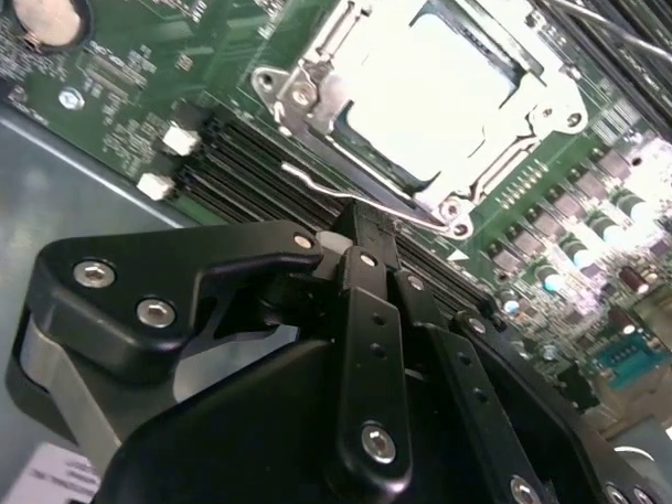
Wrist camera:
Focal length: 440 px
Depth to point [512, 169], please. 17 cm
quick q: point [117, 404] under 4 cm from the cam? no
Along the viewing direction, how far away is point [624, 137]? 16 cm
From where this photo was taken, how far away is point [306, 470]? 6 cm
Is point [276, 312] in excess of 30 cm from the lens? no
